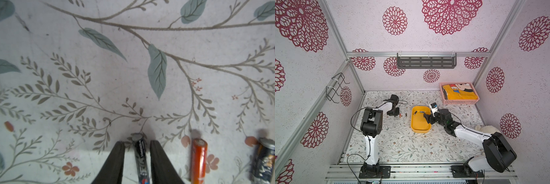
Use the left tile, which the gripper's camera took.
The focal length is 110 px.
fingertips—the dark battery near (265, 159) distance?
10.5 centimetres
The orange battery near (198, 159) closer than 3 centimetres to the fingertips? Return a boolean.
false
